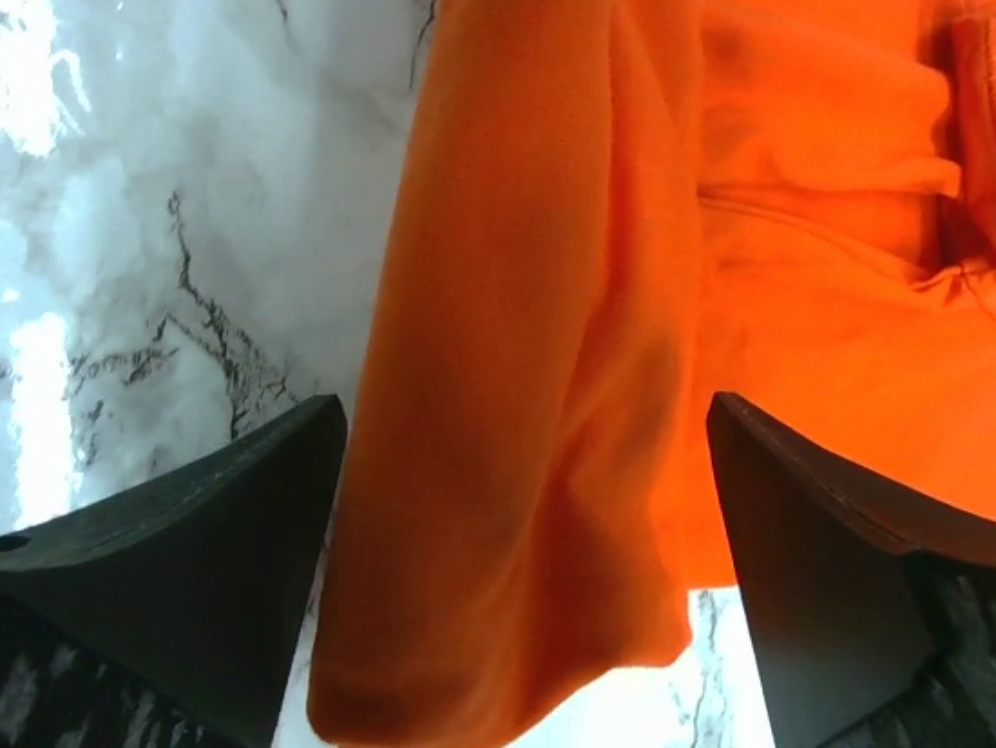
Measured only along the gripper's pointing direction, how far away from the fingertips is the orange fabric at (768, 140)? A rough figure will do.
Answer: 7 centimetres
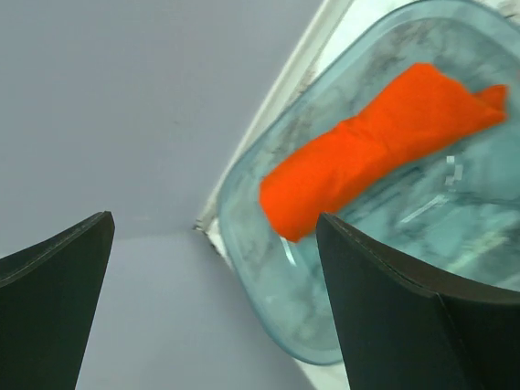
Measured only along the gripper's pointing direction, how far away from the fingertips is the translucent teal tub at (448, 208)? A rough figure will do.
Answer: 12 centimetres
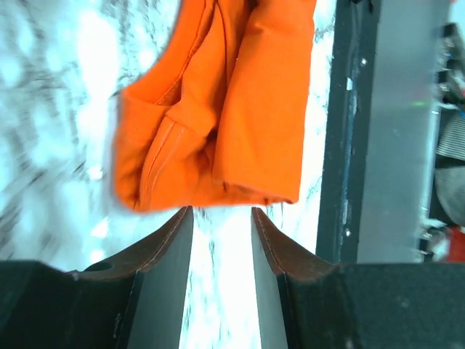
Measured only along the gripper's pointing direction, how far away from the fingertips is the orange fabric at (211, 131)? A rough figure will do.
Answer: 7 centimetres
